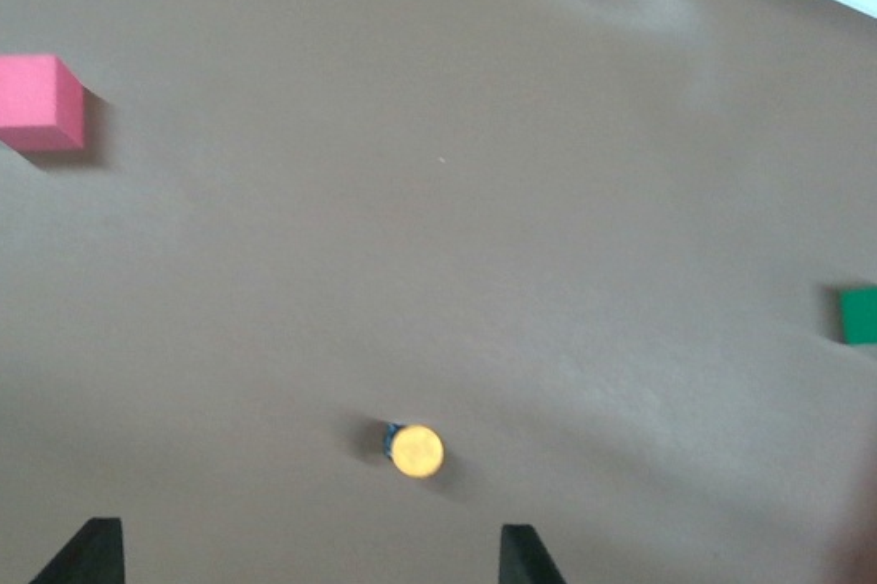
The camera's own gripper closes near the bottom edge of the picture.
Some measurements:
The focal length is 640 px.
### Along the tool's pointing axis, how far past the tip is the button?
31.5 centimetres

### Tell me the sideways distance I'd have to cover to line up with the button.
right: 5.5 centimetres

